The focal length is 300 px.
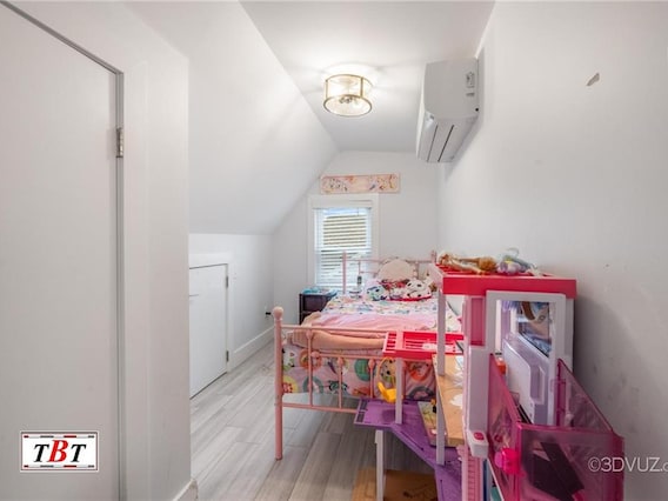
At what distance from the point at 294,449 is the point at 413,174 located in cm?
311

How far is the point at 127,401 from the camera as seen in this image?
1.16 m

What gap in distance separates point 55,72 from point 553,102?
4.84 ft

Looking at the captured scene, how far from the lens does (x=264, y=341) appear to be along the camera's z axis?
378cm

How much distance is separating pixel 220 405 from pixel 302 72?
2.51 meters

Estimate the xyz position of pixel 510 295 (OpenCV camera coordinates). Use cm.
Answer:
(40, 10, 67)

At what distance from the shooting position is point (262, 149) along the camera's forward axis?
8.24 ft

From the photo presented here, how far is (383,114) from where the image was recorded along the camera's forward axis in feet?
8.69

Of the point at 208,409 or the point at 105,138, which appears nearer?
the point at 105,138

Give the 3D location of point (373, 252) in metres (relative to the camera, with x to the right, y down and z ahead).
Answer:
(0.51, 0.02, 3.83)

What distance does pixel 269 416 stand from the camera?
2.24 m

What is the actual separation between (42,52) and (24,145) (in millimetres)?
287

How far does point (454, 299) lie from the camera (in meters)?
2.37

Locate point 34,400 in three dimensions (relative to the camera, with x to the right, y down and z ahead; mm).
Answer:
(-857, 432, 920)

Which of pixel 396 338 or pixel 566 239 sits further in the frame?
pixel 396 338

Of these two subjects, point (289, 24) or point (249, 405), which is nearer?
point (289, 24)

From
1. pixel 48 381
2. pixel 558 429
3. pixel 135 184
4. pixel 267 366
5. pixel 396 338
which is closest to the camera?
pixel 558 429

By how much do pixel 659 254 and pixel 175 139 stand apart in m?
1.61

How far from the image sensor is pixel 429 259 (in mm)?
3672

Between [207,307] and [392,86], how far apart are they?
2333mm

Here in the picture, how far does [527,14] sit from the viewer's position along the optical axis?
3.40ft

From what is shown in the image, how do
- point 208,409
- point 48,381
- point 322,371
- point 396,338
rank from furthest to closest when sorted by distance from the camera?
point 208,409 → point 322,371 → point 396,338 → point 48,381

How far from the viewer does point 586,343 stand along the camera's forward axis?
68 cm
